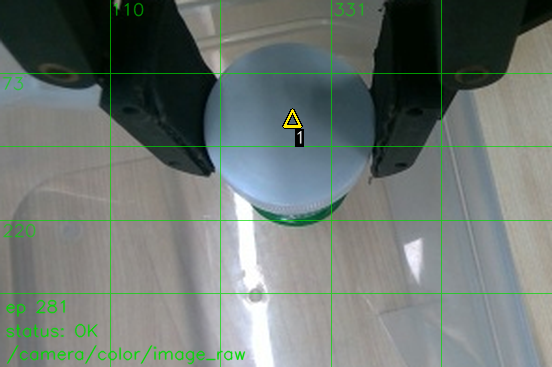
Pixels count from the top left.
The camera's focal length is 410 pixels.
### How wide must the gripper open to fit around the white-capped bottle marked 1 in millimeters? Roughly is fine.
38 mm

